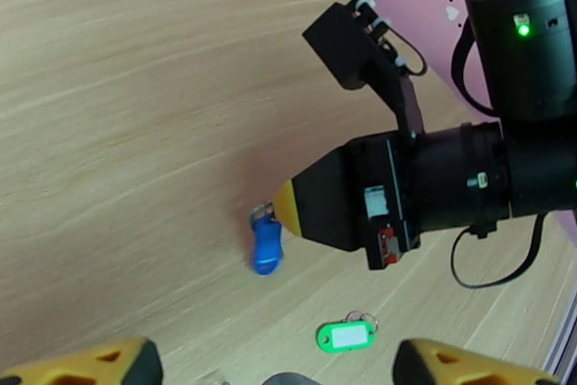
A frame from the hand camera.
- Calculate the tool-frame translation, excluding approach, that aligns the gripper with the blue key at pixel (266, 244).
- 9 millimeters left, 104 millimeters down
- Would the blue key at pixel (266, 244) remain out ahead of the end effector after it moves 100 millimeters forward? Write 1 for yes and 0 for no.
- 1
